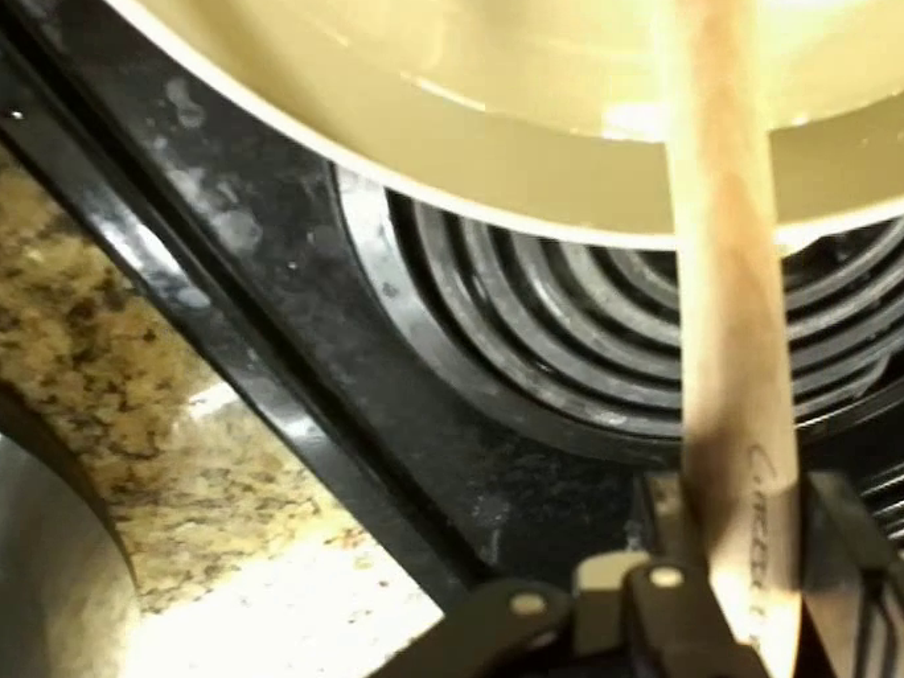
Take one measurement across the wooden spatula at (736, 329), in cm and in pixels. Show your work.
Physical size ≈ 1.7 cm
Opposite edges: (682, 333), (785, 327)
Size in the image = sqrt((785 - 682)^2 + (333 - 327)^2) = 103 px
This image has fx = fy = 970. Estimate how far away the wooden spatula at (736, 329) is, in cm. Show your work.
Distance from the camera = focal length * physical size / size in the image = 970 * 1.7 / 103 = 16.0 cm
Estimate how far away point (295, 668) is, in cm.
46.7
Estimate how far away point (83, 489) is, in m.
0.33
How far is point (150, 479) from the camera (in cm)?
37.4
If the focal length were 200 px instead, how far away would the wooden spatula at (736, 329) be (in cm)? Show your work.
Distance from the camera = focal length * physical size / size in the image = 200 * 1.7 / 103 = 3.3 cm
